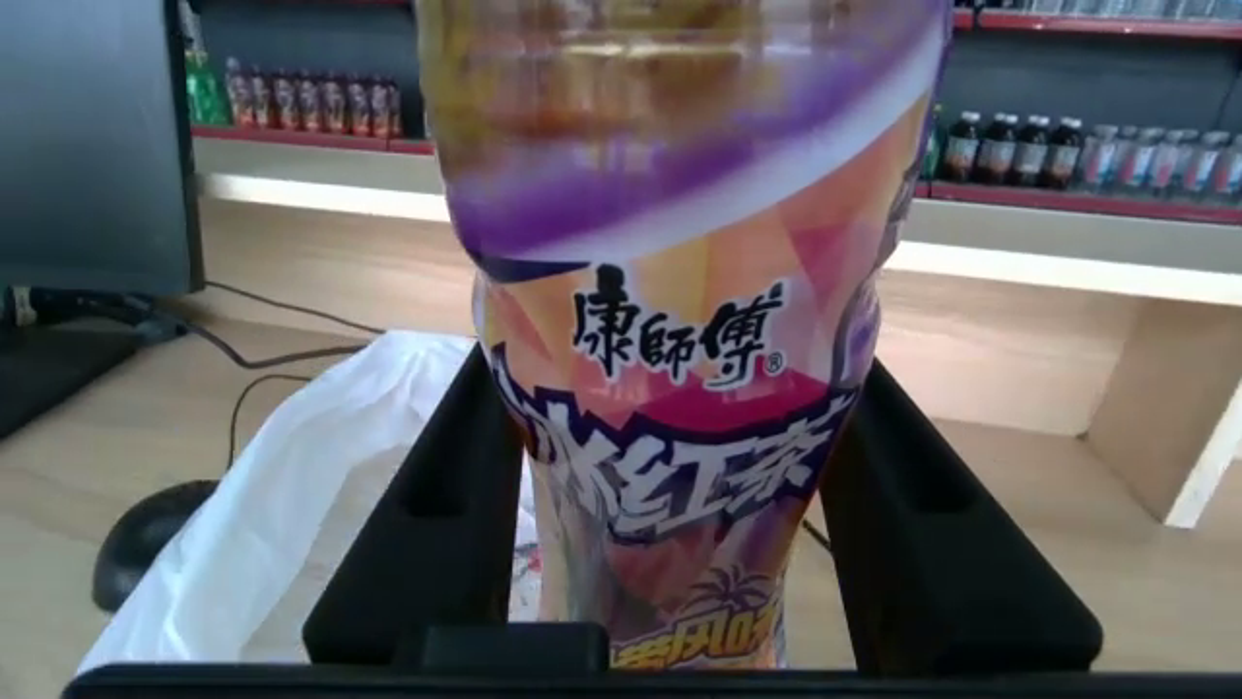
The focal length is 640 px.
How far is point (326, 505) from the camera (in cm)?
35.6
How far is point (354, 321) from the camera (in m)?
0.605
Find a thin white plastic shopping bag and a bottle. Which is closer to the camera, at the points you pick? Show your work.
Thin white plastic shopping bag: at (218, 604), depth: about 26.4 cm
Bottle: at (1033, 136), depth: about 158.6 cm
Compare the depths: 26.4 < 158.6
Closer: thin white plastic shopping bag
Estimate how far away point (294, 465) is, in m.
0.315
